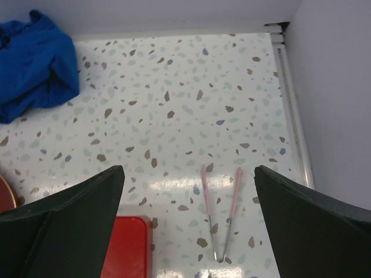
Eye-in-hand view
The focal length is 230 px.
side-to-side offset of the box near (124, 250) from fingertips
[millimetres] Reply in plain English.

Maybe 104 mm to the left.

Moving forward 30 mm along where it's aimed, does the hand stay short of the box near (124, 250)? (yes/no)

no

